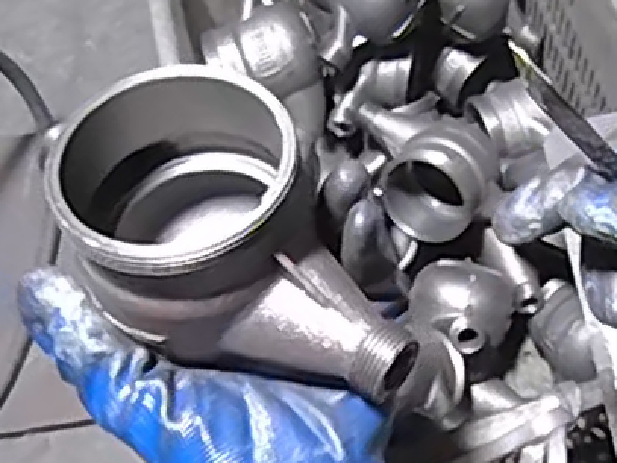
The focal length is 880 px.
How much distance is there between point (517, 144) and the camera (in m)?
0.746

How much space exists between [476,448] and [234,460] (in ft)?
0.817

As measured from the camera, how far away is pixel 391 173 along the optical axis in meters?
0.715

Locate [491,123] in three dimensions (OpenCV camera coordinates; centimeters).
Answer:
(16.0, -9.4, 74.9)

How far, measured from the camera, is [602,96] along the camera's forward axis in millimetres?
672

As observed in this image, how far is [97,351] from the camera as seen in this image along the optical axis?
305mm

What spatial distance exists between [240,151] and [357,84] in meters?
0.430

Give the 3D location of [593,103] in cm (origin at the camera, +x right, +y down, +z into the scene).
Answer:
(23.6, -10.6, 70.3)

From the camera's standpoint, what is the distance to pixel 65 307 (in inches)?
12.15

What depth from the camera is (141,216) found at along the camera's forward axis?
34.7 cm

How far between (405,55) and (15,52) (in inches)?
18.46

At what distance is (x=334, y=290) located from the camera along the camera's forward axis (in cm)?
29.5

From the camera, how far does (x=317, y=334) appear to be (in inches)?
11.42

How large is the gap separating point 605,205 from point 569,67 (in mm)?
493

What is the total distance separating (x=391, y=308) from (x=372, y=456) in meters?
0.057

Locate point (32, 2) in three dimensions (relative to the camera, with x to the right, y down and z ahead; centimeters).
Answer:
(-29.9, -25.3, 102.9)

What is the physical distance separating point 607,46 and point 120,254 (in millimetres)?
466

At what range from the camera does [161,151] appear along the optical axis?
34.2 cm
